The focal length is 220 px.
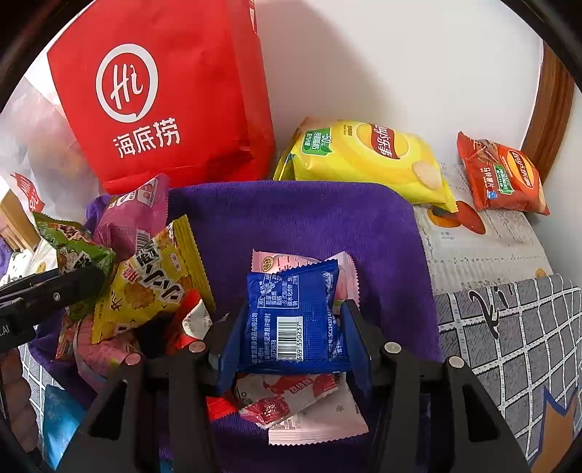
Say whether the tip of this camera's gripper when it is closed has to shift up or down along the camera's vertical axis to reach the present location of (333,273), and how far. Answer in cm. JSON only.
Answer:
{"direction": "up", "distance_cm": 2.2}

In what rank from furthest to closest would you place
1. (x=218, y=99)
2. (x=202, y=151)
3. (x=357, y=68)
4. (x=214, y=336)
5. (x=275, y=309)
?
(x=357, y=68) > (x=202, y=151) > (x=218, y=99) > (x=275, y=309) > (x=214, y=336)

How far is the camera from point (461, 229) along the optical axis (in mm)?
188

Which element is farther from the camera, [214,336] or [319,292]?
[319,292]

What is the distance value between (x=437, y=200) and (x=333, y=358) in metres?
0.183

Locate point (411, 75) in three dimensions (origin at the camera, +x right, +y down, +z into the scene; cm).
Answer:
(14.9, -22.2, 19.5)

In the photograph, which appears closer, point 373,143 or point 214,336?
point 214,336

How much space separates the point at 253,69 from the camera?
154 millimetres

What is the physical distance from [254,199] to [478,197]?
0.264 m

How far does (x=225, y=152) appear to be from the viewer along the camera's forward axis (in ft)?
0.584

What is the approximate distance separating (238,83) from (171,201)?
125 millimetres

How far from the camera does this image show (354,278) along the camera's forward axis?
0.142m

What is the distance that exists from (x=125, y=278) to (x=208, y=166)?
0.132m

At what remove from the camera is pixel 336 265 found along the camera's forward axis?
0.127 metres

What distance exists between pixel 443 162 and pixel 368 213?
0.764 feet

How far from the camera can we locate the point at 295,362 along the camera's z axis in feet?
0.301

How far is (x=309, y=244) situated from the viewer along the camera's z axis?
6.81 inches

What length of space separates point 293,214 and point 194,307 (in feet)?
0.354

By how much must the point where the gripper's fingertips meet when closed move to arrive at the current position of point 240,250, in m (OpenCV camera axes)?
(-0.046, -0.034, 0.047)

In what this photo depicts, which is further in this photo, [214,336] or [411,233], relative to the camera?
[411,233]

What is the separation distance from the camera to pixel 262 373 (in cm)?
9.1

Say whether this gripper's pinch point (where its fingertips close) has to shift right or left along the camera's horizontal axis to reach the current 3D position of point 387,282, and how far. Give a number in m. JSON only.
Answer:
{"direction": "right", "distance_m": 0.058}

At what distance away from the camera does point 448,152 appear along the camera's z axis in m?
0.267

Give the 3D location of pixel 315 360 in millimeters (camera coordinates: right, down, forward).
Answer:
(9, 51, 92)

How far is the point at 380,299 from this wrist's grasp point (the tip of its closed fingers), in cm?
5.2

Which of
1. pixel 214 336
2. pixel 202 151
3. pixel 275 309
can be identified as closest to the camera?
pixel 214 336

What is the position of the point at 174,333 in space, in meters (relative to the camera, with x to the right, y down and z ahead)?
(-0.071, 0.050, 0.110)
